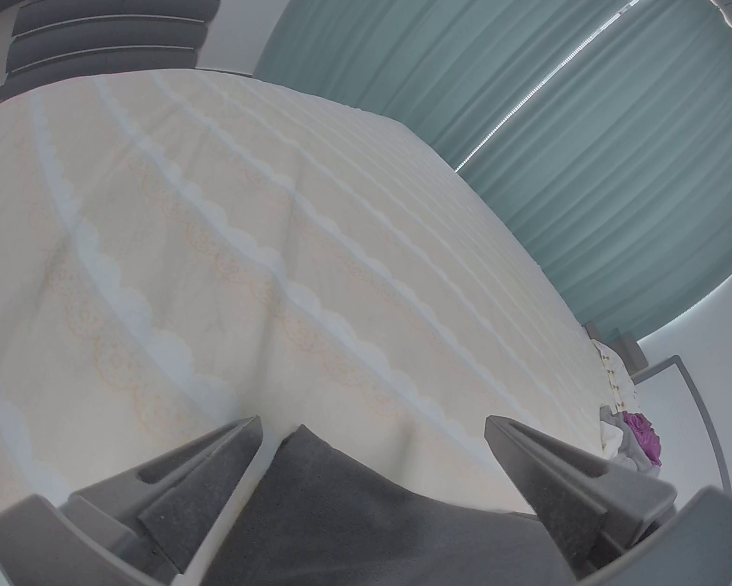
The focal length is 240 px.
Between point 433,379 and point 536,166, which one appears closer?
point 433,379

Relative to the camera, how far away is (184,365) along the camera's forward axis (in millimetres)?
89

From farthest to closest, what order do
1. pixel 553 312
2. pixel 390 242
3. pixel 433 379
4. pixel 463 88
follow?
pixel 463 88
pixel 553 312
pixel 390 242
pixel 433 379

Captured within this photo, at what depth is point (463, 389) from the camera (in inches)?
7.25

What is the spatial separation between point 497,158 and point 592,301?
3.594 feet

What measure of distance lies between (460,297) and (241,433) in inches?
10.02

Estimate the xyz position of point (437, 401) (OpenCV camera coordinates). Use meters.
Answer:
(0.051, 0.078, 0.161)

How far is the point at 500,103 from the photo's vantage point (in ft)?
3.181

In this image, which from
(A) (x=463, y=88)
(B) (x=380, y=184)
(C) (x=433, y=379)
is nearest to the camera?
(C) (x=433, y=379)

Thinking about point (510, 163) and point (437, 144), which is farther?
point (437, 144)

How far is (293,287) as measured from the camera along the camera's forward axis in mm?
147

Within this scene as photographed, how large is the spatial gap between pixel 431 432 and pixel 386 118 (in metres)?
1.071

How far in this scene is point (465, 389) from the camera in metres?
0.186

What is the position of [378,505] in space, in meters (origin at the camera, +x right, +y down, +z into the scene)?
(0.005, 0.102, 0.092)

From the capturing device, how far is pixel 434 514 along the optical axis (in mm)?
103

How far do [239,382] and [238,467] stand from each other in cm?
3.8

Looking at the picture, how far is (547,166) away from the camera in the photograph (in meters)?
1.010

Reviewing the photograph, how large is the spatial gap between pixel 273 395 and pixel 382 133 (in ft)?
2.262

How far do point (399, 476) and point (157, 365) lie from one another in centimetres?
13.3

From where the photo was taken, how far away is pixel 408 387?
154 mm

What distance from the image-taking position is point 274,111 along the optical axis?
0.297m

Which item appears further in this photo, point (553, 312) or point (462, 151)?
point (462, 151)

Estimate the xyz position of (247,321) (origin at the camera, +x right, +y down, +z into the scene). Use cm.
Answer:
(-6.1, 1.4, 11.8)
